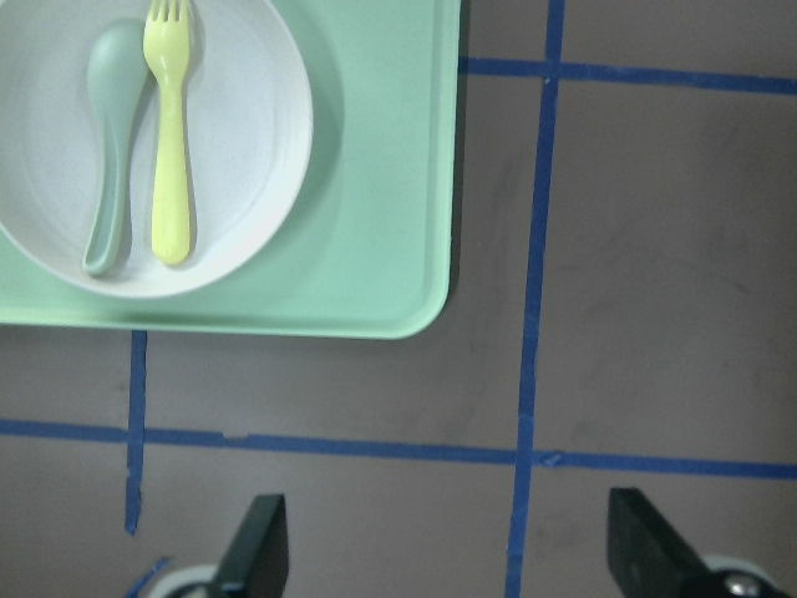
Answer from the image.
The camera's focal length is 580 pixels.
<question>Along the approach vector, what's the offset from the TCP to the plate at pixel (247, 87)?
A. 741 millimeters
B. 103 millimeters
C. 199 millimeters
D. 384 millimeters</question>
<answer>C</answer>
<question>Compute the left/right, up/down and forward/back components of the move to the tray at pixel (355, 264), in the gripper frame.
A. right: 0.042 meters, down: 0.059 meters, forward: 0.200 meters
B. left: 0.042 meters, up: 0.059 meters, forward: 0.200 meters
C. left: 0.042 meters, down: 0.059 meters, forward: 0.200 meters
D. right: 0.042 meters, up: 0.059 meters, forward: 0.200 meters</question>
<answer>B</answer>
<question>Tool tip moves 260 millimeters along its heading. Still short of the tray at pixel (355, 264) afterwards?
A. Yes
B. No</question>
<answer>B</answer>
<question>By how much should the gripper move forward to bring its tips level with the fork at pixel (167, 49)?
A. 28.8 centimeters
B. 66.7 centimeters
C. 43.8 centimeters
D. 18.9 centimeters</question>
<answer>D</answer>
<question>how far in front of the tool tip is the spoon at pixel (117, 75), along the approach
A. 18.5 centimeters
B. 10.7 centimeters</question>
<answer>A</answer>
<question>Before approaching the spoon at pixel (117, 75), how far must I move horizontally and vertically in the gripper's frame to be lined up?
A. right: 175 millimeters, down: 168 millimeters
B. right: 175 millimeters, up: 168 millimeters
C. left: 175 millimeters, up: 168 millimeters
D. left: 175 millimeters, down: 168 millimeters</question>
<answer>C</answer>
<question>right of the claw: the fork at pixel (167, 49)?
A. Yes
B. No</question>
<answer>B</answer>
